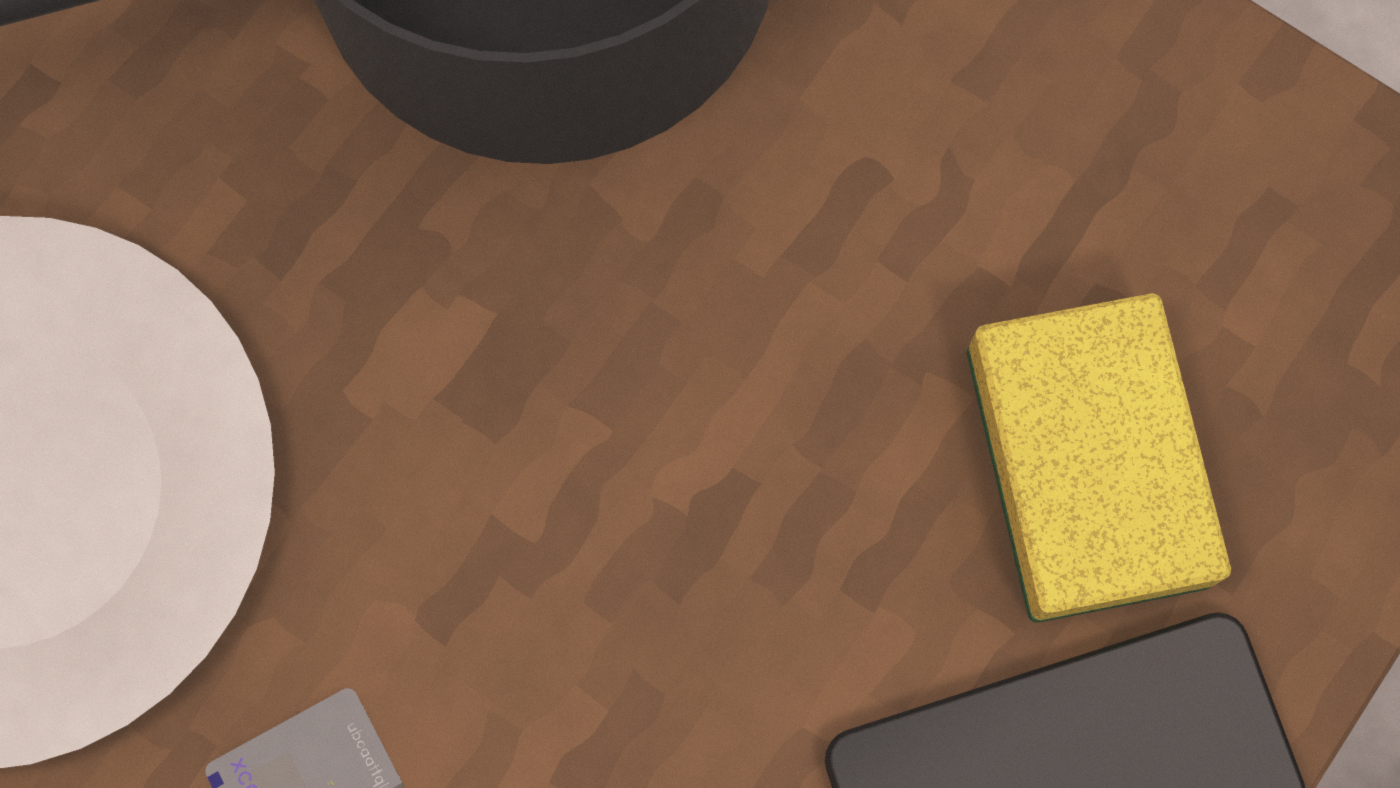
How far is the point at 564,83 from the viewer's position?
0.64 m

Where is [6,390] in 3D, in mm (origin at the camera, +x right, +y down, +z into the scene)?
(-232, -1, 687)

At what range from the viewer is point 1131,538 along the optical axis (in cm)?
65.2

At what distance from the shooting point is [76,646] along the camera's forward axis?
66.3 centimetres

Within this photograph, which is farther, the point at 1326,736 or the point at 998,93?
the point at 998,93

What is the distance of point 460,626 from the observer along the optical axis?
26.45 inches

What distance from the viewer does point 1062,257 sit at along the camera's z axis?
2.304 feet

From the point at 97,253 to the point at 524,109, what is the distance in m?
0.15

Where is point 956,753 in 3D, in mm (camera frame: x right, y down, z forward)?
(82, 115, 654)

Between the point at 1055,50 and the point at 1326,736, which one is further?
the point at 1055,50

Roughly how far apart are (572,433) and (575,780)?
115mm

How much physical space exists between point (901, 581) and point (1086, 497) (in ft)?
0.22

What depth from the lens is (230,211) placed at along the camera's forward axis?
2.317 feet

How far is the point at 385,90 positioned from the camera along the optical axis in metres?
0.69

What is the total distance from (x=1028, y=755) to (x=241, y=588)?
0.845 feet

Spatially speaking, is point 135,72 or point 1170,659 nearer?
point 1170,659

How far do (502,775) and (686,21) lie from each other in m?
0.25

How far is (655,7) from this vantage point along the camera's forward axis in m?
0.72

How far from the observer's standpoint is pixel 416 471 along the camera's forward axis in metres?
0.68

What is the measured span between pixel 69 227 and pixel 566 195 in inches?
6.58

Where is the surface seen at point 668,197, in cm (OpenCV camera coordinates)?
(-1.1, -6.8, 70.7)
